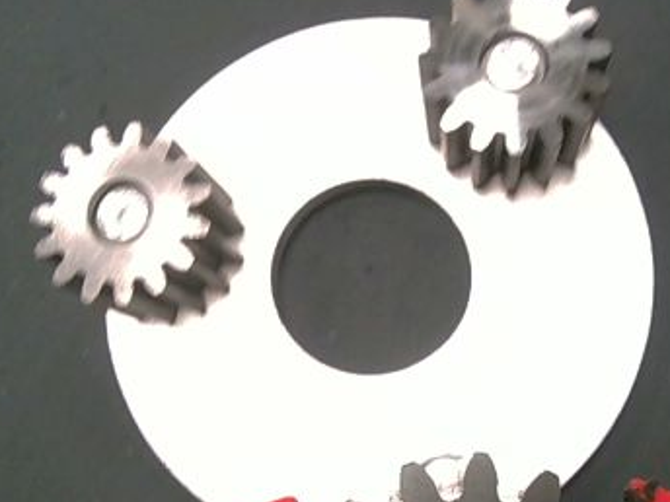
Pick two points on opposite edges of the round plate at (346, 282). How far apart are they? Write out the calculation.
Actual span ~ 13.5 cm
Endpoints: (114, 360), (634, 188)
Span in pixels = sqrt((634 - 114)**2 + (360 - 188)**2) = 548 px
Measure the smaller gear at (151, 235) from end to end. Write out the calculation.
Actual span ~ 4.6 cm
Endpoints: (48, 175), (228, 280)
Span in pixels = sqrt((228 - 48)**2 + (280 - 175)**2) = 208 px
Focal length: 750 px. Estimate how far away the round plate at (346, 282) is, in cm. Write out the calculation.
Depth = focal length * actual span / span in pixels = 750 * 13.5 / 548 = 18.5 cm
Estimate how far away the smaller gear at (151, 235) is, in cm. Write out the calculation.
Depth = focal length * actual span / span in pixels = 750 * 4.6 / 208 = 16.6 cm
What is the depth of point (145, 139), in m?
0.17
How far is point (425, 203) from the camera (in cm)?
19.3
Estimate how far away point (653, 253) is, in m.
0.19
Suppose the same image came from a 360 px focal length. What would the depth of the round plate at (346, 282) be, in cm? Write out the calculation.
Depth = focal length * actual span / span in pixels = 360 * 13.5 / 548 = 8.9 cm
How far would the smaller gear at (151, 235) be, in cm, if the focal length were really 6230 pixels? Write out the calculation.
Depth = focal length * actual span / span in pixels = 6230 * 4.6 / 208 = 137.8 cm
